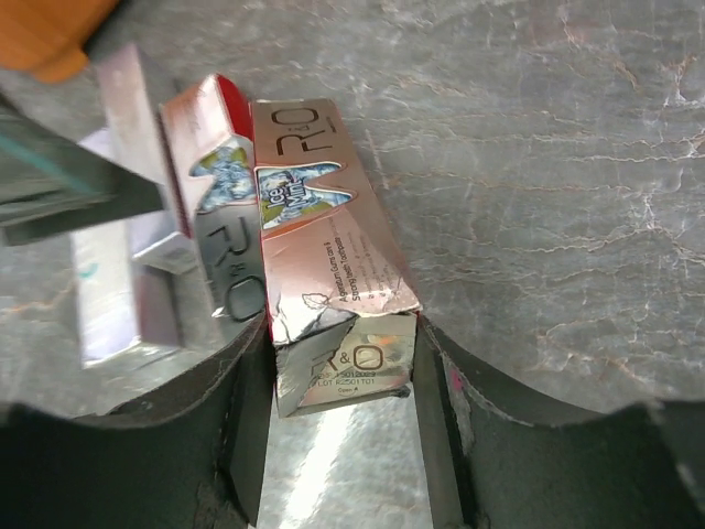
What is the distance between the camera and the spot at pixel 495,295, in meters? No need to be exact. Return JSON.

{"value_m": 0.23}

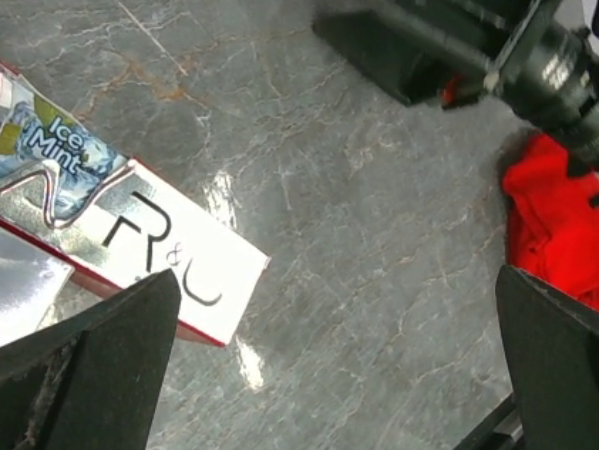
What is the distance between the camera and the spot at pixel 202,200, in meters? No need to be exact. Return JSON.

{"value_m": 0.30}

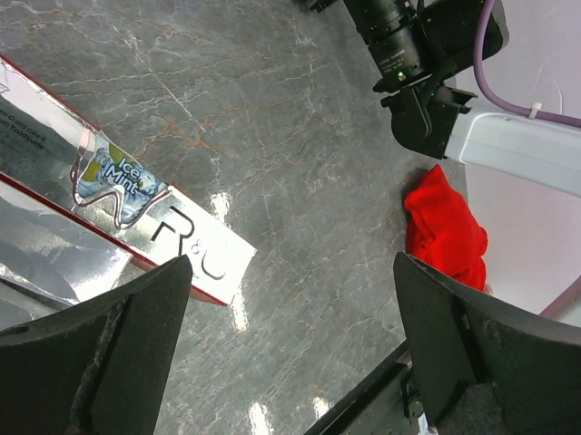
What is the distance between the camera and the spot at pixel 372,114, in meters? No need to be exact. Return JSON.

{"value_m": 0.47}

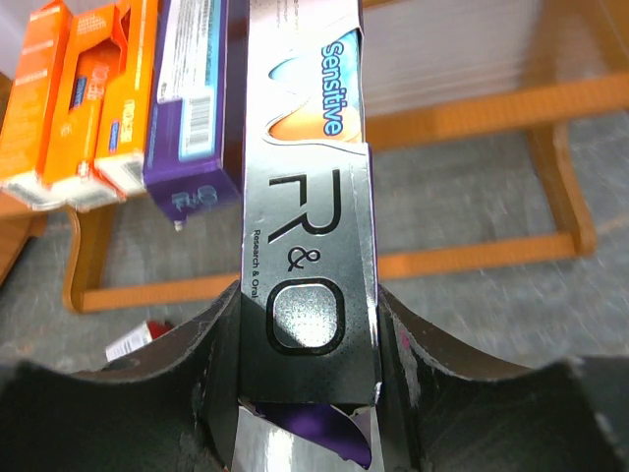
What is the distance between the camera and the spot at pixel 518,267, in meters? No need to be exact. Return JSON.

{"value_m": 0.34}

